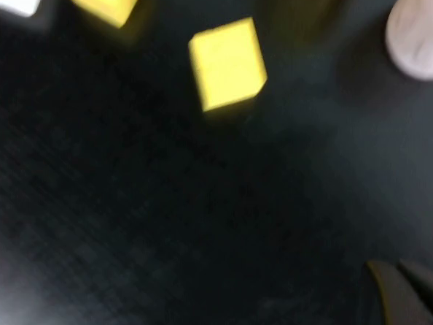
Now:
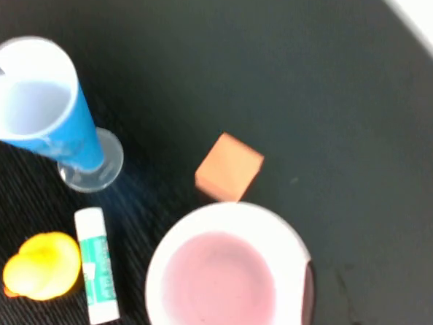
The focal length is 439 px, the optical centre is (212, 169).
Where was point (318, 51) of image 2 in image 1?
out of view
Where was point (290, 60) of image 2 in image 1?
out of view
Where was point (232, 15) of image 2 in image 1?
out of view
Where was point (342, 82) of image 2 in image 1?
out of view
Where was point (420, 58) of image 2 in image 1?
out of view
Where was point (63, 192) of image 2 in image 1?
out of view
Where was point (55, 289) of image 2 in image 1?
out of view
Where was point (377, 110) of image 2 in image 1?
out of view
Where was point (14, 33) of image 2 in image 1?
out of view
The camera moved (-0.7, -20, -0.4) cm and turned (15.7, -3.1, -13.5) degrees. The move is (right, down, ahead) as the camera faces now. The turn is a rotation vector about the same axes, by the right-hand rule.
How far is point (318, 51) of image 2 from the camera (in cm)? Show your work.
In image 1: out of view, so can't triangulate
Depth by eye ≈ 39.3 cm
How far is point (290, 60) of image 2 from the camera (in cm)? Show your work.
In image 1: out of view, so can't triangulate
Depth by eye ≈ 39.1 cm
